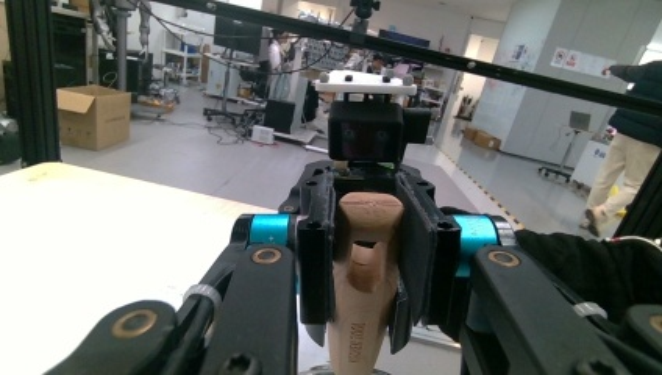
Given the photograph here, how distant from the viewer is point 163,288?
14.70 inches

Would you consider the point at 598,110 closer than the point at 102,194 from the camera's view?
No

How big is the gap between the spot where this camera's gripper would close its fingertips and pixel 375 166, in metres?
0.091

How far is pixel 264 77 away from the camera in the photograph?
3766 mm

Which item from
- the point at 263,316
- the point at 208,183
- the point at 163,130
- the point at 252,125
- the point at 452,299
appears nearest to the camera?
the point at 263,316

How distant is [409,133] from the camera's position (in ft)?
0.647

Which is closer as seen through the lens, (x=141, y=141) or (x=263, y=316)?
(x=263, y=316)

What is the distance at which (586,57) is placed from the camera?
4213mm

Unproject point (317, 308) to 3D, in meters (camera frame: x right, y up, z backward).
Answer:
(-0.003, -0.029, -0.080)

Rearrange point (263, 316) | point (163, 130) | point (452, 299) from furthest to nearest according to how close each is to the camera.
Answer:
point (163, 130), point (452, 299), point (263, 316)

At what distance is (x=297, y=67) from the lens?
360.7 centimetres

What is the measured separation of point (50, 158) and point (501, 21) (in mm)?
5325

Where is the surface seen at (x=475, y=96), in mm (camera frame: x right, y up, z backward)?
(2049, 1294, -4800)

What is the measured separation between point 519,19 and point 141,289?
5.607 meters

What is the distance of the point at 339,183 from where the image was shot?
0.191 m

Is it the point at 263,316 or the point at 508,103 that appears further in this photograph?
the point at 508,103

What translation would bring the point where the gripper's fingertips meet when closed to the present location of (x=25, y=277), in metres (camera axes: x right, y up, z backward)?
(-0.323, -0.085, -0.232)

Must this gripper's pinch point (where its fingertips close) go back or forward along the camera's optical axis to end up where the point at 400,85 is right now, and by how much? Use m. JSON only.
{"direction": "forward", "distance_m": 0.064}

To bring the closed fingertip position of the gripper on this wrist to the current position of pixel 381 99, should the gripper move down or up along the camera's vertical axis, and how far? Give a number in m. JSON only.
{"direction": "up", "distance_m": 0.056}

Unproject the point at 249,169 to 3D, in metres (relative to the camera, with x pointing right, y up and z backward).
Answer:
(-0.601, 0.129, -2.481)

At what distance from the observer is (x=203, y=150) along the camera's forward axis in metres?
2.660

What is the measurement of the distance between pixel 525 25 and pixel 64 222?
5.486 metres

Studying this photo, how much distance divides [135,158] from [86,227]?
2043 mm

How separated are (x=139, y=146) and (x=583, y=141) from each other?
4868mm

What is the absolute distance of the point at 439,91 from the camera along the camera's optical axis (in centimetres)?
476.2

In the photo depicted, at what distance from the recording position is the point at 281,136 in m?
3.424

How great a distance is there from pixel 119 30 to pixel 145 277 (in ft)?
11.053
